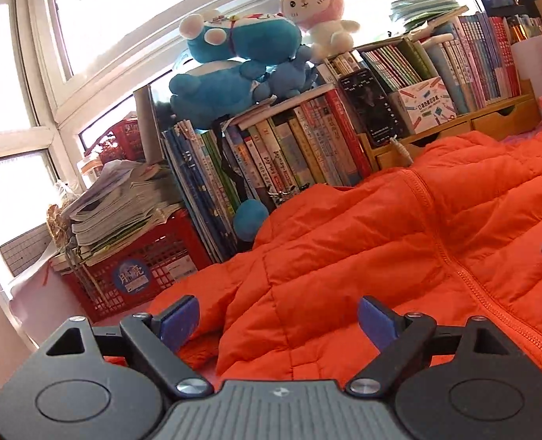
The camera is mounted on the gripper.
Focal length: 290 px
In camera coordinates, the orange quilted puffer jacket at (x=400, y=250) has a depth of 22.0cm.
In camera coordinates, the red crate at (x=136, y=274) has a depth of 57.7cm.
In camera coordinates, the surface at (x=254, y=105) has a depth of 53.8cm.
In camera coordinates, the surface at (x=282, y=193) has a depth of 57.8cm.
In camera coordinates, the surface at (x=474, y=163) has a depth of 24.9cm.
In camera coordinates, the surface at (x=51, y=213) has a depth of 53.8cm.
